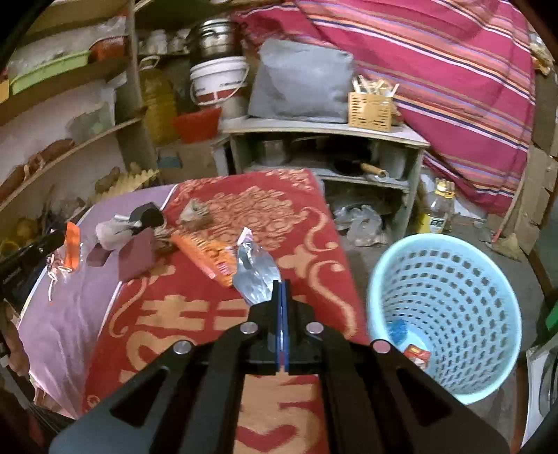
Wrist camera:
Please determine whether the point at [127, 227] is closer to the camera than the point at [129, 73]. yep
Estimate the real-world distance between the point at [348, 347] and the point at [129, 73]. around 108.1cm
please estimate depth for the point at [348, 347] around 6.7cm
Which has the lower depth value, the point at [303, 171] or the point at [117, 322]? the point at [117, 322]
Which of these two is further from the camera: the point at [219, 273], the point at [243, 411]? the point at [219, 273]
what is distance between the point at [117, 322] and the point at [303, 171] around 48.5cm
